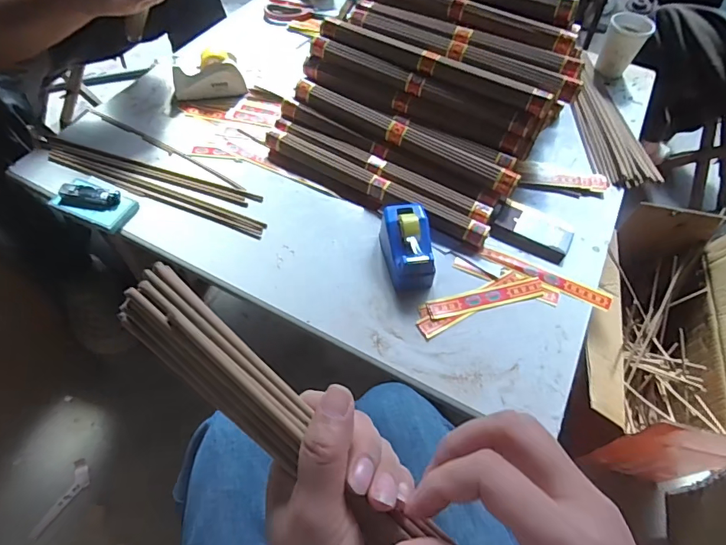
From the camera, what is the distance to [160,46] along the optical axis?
1.370 metres

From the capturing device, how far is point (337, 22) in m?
0.665

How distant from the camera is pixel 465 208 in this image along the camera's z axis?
59.5 centimetres

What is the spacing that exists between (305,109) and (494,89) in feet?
0.900

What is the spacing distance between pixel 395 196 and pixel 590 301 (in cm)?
28.1

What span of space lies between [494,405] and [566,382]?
86 mm

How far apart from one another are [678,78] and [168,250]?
1204 millimetres

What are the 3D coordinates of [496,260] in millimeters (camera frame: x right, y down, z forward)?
(173, -16, 573)

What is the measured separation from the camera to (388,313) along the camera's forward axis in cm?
52.9

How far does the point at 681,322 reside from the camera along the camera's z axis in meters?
0.843

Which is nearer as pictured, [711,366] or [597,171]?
[597,171]

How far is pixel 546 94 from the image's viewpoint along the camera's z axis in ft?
1.917

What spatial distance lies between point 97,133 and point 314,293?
0.441 m

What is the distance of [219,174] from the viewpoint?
0.640 meters

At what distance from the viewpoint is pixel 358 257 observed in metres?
0.576

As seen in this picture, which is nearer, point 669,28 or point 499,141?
point 499,141

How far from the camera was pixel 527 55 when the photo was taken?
631mm

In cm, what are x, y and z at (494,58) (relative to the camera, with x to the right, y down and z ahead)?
(18.7, -30.5, 63.0)

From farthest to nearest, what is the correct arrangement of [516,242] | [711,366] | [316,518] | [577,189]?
[711,366], [577,189], [516,242], [316,518]

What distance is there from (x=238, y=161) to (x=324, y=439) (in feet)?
1.787

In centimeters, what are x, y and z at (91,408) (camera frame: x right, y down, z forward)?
(-53.1, 26.6, 86.6)

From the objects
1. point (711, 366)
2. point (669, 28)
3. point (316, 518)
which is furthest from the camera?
point (669, 28)

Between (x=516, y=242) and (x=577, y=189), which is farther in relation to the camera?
(x=577, y=189)
